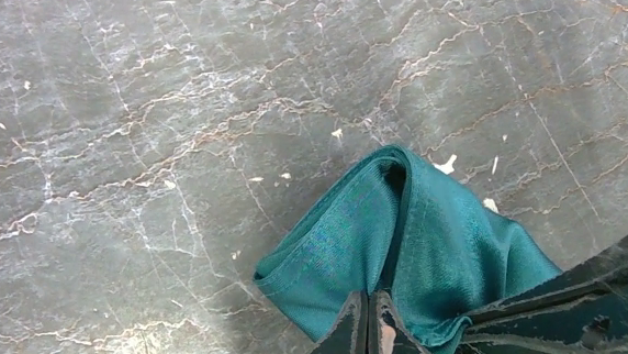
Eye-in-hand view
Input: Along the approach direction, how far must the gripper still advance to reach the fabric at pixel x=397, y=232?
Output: 1.1 inches
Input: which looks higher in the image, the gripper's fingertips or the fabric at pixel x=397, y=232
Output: the fabric at pixel x=397, y=232
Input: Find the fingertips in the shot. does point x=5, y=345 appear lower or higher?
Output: lower
